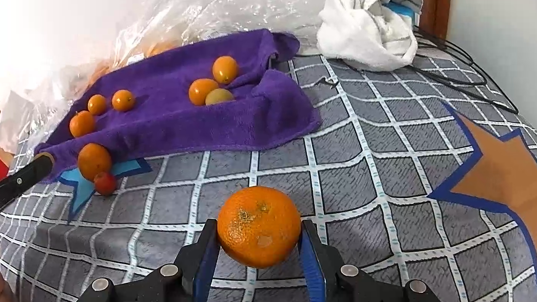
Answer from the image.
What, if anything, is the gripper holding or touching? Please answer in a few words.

An orange fruit

From where this photo was taken, how far away is the bedspread seen at (388, 151) in millimetres?

Somewhere near 155 mm.

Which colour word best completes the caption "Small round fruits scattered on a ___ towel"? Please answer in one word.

Purple

the big orange seen at (259, 227), width
Measure in millimetres.

I'd say 39 mm.

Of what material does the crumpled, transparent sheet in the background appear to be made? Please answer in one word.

Plastic

